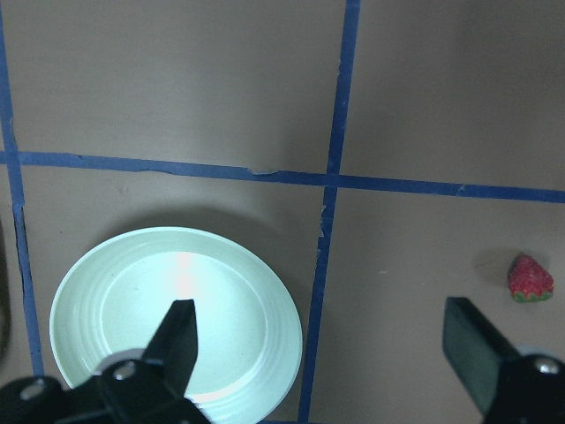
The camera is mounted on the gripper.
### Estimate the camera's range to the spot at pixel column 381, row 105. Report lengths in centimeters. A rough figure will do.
29

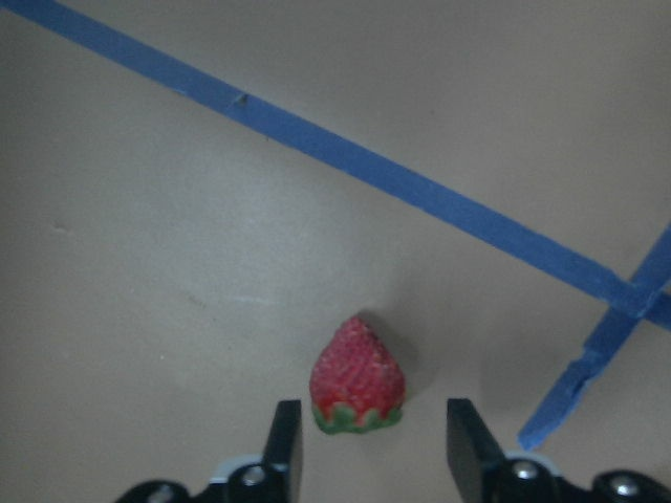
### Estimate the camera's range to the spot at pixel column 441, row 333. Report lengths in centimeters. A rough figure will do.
16

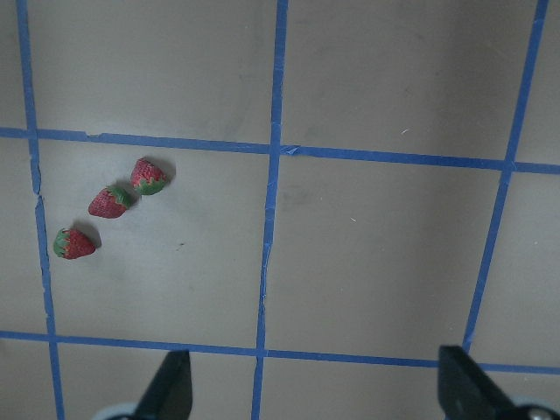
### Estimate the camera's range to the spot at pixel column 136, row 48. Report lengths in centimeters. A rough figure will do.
38

